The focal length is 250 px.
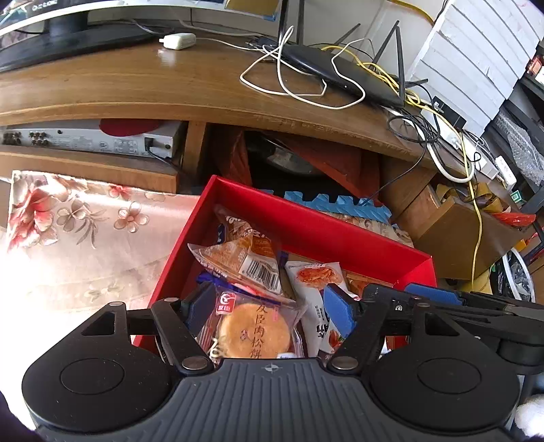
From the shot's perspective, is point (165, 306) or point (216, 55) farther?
point (216, 55)

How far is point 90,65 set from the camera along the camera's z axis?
0.760 ft

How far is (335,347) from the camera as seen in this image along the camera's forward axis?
21.3cm

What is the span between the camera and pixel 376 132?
30.4 centimetres

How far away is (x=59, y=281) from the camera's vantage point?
193mm

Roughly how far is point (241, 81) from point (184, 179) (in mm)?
142

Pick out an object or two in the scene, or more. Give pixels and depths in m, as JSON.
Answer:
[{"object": "red box", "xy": [306, 218], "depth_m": 0.268}, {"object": "round pastry packet", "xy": [253, 330], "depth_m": 0.174}, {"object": "orange snack packet", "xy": [238, 255], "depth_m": 0.193}]

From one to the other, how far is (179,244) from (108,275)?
0.105 meters

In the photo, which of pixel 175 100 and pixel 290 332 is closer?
pixel 290 332

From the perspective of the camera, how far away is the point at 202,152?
0.302 metres

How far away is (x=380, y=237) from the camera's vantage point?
27.3 centimetres

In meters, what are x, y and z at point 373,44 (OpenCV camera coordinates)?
(0.254, -0.460, 0.470)

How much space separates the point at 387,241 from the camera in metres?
0.274

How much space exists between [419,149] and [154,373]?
402 millimetres

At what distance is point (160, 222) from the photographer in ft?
0.915

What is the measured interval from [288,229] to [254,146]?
0.148 m

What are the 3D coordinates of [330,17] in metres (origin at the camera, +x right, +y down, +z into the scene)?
(0.142, -0.507, 0.439)

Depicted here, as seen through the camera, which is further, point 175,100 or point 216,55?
point 216,55
